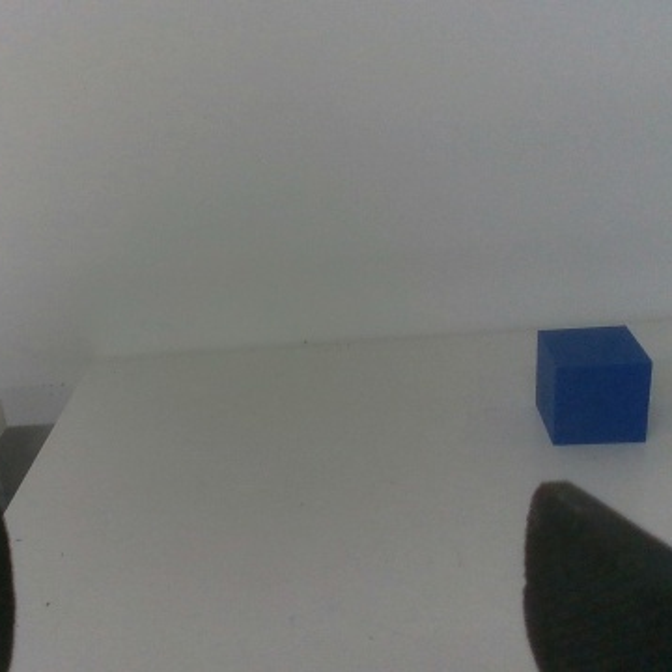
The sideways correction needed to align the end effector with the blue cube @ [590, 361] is 19.0 cm right.
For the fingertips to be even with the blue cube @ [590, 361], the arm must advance 32.8 cm.
